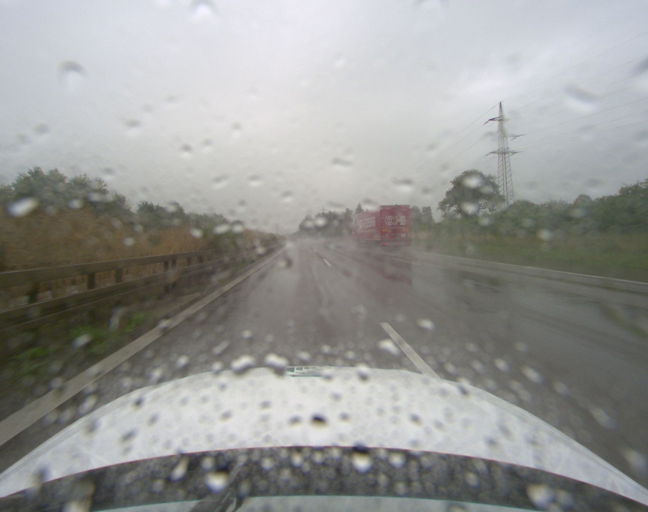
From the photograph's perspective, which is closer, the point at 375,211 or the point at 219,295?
the point at 219,295

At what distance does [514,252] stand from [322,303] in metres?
20.7

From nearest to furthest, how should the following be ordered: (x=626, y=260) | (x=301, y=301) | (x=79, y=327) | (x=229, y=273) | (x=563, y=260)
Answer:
(x=79, y=327), (x=301, y=301), (x=229, y=273), (x=626, y=260), (x=563, y=260)

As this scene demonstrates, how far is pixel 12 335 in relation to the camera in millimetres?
3837

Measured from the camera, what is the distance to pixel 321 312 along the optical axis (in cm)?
705

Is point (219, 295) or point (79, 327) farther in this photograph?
point (219, 295)

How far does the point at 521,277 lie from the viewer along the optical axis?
12.1 m

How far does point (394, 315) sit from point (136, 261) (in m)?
24.2

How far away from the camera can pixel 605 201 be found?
2363 cm

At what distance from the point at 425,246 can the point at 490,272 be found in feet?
49.5

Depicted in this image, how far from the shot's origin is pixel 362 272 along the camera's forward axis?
2922 centimetres

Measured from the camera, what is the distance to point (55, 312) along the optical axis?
461 cm

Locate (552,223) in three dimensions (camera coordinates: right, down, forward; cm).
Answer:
(1709, -254, 2766)

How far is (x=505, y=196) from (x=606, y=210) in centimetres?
5379

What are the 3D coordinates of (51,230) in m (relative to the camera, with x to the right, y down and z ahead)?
(-4.83, -0.43, 5.79)

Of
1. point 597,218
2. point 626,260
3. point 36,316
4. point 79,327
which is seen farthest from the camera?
point 597,218

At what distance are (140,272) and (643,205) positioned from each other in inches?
1090

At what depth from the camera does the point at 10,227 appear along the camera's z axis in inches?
212

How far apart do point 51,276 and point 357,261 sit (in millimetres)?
25231

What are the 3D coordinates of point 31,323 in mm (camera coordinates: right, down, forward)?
(-3587, 819, 4052)

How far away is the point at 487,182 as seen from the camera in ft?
246

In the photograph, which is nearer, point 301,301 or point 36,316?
point 36,316

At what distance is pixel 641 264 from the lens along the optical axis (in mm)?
15484
